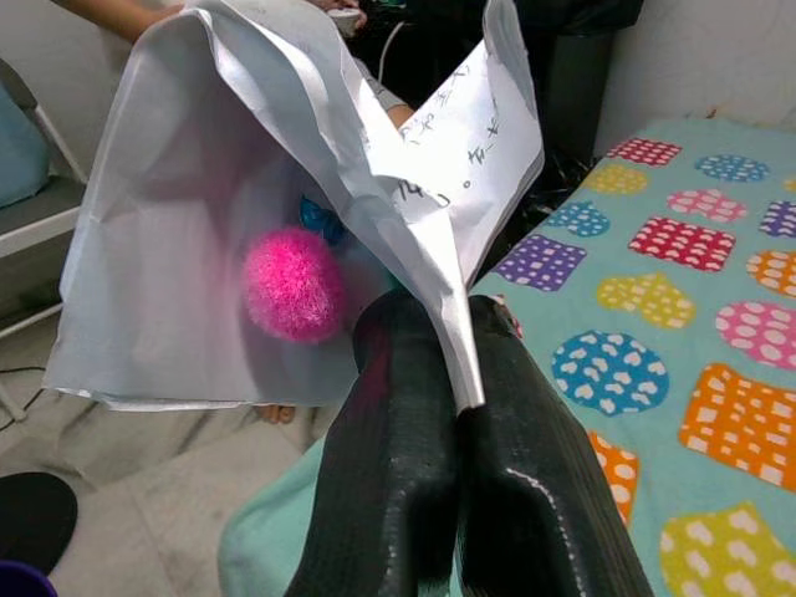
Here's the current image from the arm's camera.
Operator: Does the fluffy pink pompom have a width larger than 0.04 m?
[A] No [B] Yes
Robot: [A]
